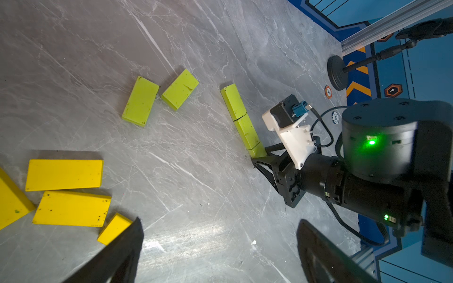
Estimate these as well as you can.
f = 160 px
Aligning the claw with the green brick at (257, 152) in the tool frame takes 7.1 cm right and 7.6 cm down.
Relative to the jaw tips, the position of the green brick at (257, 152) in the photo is higher.
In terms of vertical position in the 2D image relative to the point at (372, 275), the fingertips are further up.
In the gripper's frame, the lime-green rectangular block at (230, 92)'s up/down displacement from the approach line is 2.7 cm up.
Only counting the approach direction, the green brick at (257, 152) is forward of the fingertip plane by 20.7 cm.
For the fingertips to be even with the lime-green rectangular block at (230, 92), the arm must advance 23.9 cm.
